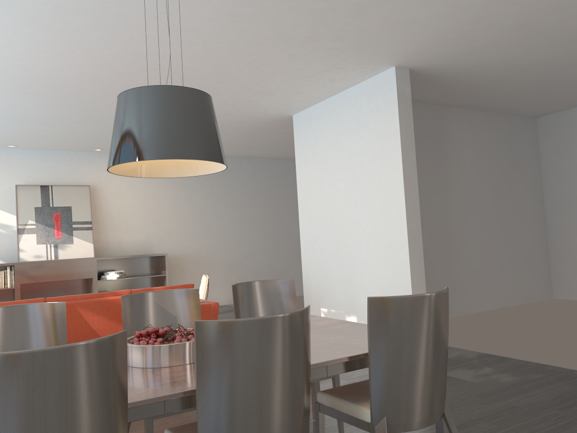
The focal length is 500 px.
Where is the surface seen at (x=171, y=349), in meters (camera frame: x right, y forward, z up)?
(-0.51, 2.16, -0.59)

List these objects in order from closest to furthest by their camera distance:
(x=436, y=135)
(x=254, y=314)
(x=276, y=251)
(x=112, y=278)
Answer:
(x=254, y=314), (x=436, y=135), (x=112, y=278), (x=276, y=251)

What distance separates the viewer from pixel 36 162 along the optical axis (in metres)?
8.91

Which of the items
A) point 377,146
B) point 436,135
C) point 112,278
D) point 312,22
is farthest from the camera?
point 112,278

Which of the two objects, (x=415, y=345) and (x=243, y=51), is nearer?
(x=415, y=345)

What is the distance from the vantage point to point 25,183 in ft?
28.8

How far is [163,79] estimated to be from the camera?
18.6ft

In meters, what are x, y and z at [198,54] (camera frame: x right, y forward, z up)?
(-0.90, 4.99, 1.58)

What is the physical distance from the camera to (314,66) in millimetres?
5544

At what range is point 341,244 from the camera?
660 centimetres

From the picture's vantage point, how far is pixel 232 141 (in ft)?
30.2

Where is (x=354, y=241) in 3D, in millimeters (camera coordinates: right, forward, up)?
(844, 6368, -368)

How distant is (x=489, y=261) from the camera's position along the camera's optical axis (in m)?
7.80

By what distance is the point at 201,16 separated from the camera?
13.7ft

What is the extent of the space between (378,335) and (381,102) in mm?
4254

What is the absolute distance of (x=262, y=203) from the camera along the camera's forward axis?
1117 centimetres

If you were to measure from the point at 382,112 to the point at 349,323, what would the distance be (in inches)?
138

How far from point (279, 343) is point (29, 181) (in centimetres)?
848

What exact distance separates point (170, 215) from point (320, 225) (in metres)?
4.17

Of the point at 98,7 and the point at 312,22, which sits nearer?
the point at 98,7

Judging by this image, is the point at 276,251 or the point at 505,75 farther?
the point at 276,251

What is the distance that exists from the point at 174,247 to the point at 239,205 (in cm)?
171

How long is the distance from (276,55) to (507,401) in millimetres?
3757
